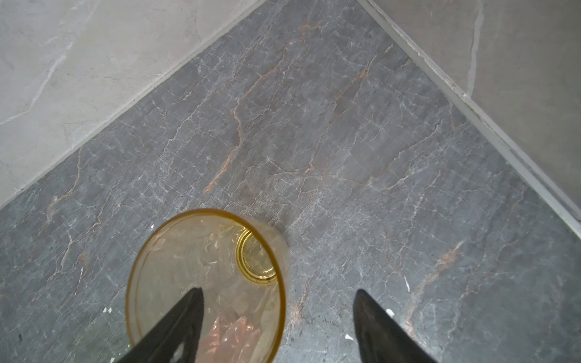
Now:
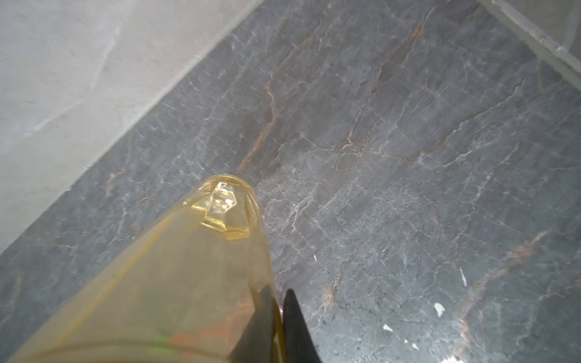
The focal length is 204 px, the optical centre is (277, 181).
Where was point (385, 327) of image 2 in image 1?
[346, 336]
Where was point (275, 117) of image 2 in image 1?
[242, 141]
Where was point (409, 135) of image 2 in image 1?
[361, 161]
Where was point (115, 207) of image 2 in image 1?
[58, 235]
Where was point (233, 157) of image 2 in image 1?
[199, 179]
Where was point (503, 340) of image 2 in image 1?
[438, 335]
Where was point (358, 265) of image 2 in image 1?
[322, 281]
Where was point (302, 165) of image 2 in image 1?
[269, 188]
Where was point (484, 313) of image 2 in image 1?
[423, 314]
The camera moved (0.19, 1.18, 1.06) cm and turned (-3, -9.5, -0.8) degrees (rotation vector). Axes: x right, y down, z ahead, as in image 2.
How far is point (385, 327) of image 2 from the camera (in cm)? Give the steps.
Match in image 1: (346, 336)
Lens distortion: small, but non-square pixels can throw off triangulation
Estimated depth: about 19.2 cm
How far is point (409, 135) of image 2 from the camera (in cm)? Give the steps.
Match in image 1: (361, 161)
Lens distortion: small
Without the rotation = (361, 161) rotated by (3, 9.5, 0.8) degrees = (405, 149)
Parallax in y = 149 - 135 = 14 px
Pixels from centre = 149 - 181 = -32 px
Depth = (focal length * move down - pixels from centre * move ahead) / parallax = (204 * 1.18 - (-32) * 1.06) / 14 = (240.72 - (-33.92)) / 14 = 274.64 / 14 = 19.6 cm
